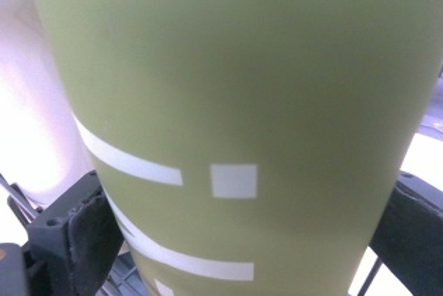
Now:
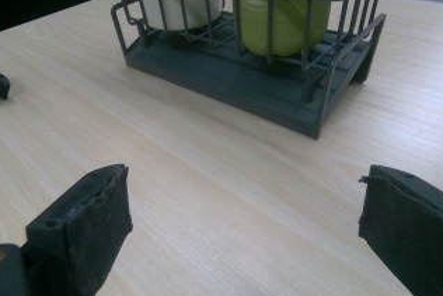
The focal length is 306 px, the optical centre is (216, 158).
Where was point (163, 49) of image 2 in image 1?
hidden
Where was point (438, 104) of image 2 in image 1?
out of view
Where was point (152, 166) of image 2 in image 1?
out of view
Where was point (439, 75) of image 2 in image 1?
out of view
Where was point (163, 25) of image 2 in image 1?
hidden
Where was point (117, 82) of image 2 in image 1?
hidden
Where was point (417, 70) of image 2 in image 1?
out of view
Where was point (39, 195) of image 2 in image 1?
out of view
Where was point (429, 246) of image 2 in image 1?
on the gripper
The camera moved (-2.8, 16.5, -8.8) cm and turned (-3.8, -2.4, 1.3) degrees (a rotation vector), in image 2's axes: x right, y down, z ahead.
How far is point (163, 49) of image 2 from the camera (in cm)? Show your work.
Match in image 1: hidden, so can't triangulate
Estimated depth ≈ 31.5 cm
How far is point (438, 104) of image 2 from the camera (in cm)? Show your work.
Match in image 1: out of view, so can't triangulate
Estimated depth ≈ 24.4 cm
